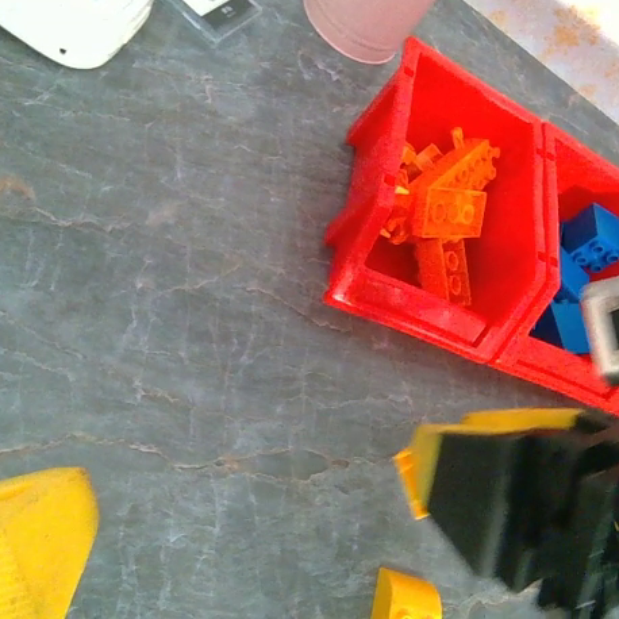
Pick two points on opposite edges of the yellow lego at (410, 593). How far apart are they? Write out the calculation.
Actual span ≈ 3.3 cm
Opposite edges: (376, 593), (437, 593)
Span in the image = 437 − 376 = 61 px
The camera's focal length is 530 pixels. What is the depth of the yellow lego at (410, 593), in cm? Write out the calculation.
Depth = focal length × actual span / span in the image = 530 × 3.3 / 61 = 28.7 cm
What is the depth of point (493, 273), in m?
0.358
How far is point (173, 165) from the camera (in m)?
0.319
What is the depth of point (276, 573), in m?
0.265
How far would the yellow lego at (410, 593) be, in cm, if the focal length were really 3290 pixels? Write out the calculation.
Depth = focal length × actual span / span in the image = 3290 × 3.3 / 61 = 178.0 cm
